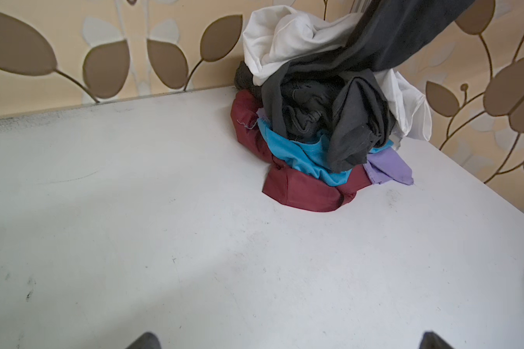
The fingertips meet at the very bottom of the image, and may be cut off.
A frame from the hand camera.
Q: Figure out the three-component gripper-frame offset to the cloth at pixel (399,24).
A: Relative to the gripper's fingertips, the cloth at pixel (399,24) is positioned 13.9 cm to the right, 12.4 cm up and 31.3 cm forward.
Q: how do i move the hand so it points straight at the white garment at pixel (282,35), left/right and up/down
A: Centering the claw on the white garment at pixel (282,35) means moving it 0.8 cm to the left and 11.7 cm up.
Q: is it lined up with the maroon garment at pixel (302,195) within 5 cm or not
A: no
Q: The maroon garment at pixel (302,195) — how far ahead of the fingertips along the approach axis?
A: Only counting the approach direction, the maroon garment at pixel (302,195) is forward of the fingertip plane by 30.8 cm.
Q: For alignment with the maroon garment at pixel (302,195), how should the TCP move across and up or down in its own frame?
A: The in-plane displacement from the gripper axis to the maroon garment at pixel (302,195) amounts to 2.3 cm to the right and 9.2 cm down.
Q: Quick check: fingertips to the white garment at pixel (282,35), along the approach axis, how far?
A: Moving straight along its axis, the tool tip reaches the level of the white garment at pixel (282,35) after 37.9 cm.
